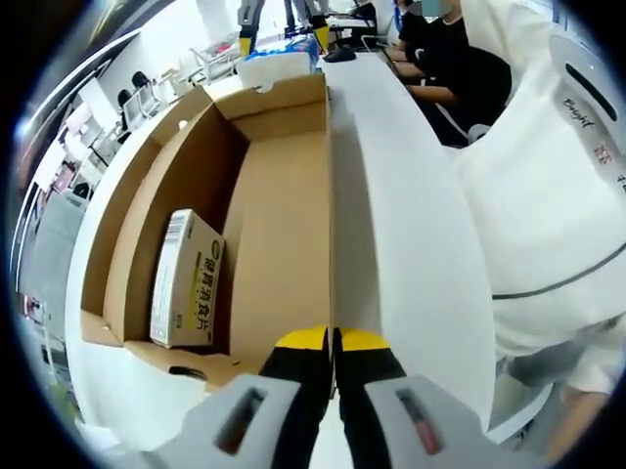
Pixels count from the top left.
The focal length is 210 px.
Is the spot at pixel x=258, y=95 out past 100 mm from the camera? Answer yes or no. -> Yes.
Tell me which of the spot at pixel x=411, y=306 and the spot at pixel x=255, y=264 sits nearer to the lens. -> Between the spot at pixel x=411, y=306 and the spot at pixel x=255, y=264, the lens is nearest to the spot at pixel x=411, y=306.
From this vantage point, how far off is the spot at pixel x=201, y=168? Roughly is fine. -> From the lens, the spot at pixel x=201, y=168 is about 198 mm away.
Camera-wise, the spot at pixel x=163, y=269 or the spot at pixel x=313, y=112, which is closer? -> Looking at the spot at pixel x=163, y=269 and the spot at pixel x=313, y=112, the camera sits closer to the spot at pixel x=163, y=269.
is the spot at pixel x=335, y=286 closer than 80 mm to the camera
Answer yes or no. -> No.
